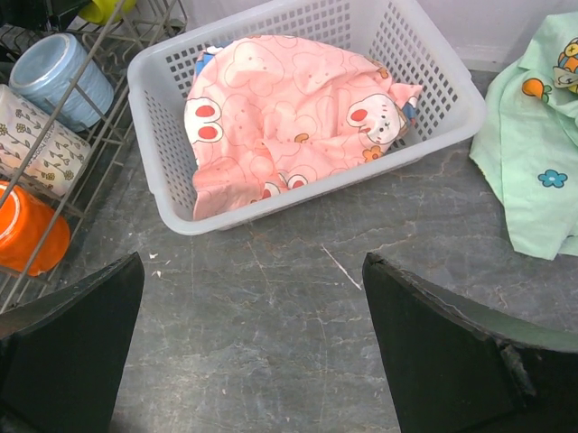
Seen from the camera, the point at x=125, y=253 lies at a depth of 48.3 cm.
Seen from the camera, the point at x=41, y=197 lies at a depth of 44.7 cm.
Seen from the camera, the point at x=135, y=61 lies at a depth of 46.3 cm.
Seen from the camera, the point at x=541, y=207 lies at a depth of 44.9 cm.
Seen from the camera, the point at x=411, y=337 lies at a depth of 10.7 cm.
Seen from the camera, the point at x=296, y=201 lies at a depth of 38.7 cm.
